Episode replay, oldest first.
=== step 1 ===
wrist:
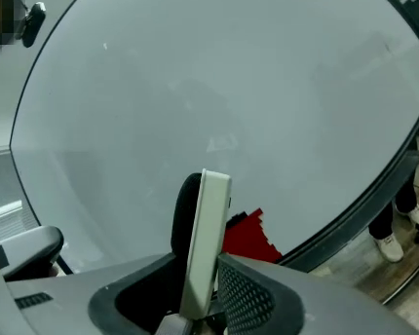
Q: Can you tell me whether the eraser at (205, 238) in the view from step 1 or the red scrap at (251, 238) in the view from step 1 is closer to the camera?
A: the eraser
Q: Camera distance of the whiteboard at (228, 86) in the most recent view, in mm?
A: approximately 179 mm
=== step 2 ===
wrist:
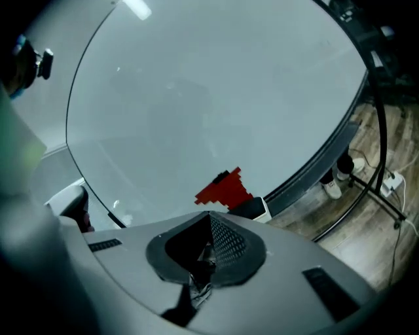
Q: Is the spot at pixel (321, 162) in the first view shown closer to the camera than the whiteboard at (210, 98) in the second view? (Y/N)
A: N
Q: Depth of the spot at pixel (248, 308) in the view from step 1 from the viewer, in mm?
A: approximately 60 mm
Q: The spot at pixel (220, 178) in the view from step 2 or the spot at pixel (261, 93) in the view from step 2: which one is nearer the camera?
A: the spot at pixel (261, 93) in the view from step 2
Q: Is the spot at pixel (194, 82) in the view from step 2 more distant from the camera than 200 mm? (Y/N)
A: N
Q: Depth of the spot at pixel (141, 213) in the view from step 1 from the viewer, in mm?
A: approximately 213 mm
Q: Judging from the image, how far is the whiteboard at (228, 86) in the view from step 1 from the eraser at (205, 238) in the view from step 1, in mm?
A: approximately 177 mm
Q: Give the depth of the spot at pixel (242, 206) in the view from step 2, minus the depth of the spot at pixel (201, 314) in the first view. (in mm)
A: 101 mm
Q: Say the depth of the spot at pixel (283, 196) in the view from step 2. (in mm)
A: approximately 154 mm
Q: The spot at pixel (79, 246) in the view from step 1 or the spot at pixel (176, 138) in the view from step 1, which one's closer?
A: the spot at pixel (176, 138) in the view from step 1
